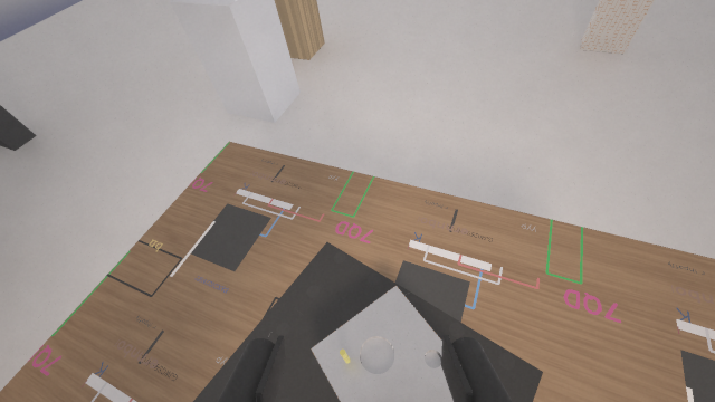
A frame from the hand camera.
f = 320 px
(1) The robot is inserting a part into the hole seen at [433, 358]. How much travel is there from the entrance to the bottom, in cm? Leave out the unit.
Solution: 1
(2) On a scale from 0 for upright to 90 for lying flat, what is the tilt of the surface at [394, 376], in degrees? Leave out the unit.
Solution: 90
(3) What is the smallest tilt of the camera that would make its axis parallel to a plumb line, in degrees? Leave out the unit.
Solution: 38
